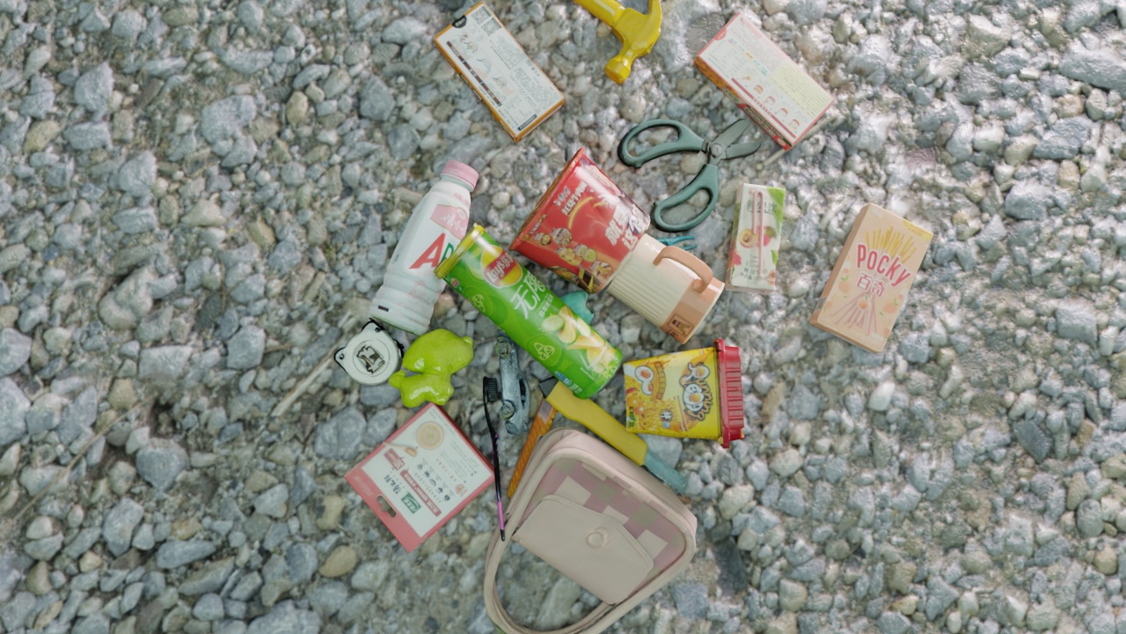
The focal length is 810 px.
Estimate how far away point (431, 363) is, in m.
0.882
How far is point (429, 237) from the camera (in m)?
0.873
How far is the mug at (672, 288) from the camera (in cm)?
89.1
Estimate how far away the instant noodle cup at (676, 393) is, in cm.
88.9
